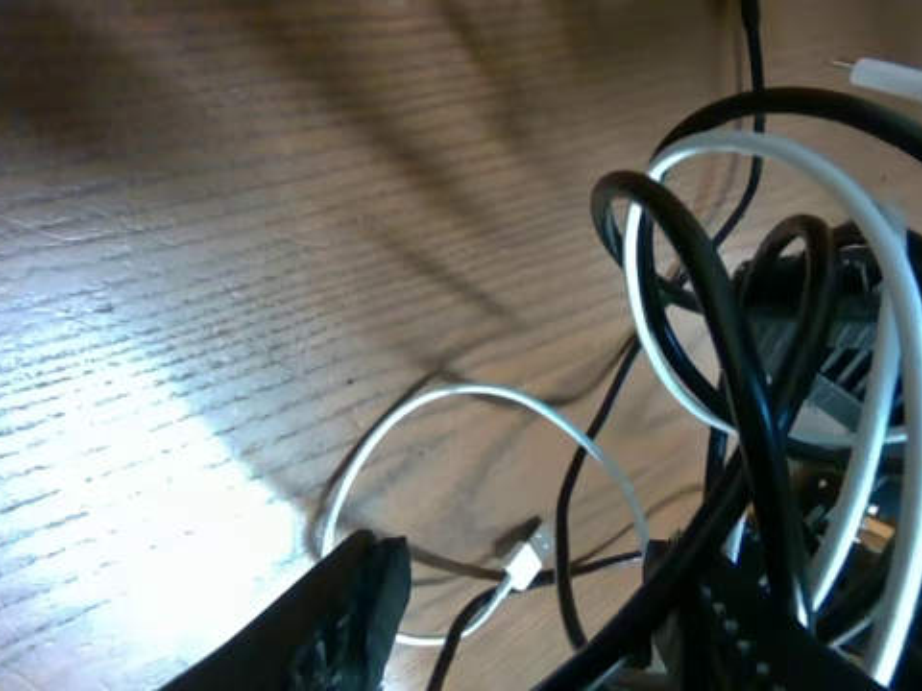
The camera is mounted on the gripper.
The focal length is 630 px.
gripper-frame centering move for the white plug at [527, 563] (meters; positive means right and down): (-0.001, 0.128)
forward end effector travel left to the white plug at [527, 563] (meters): 0.128
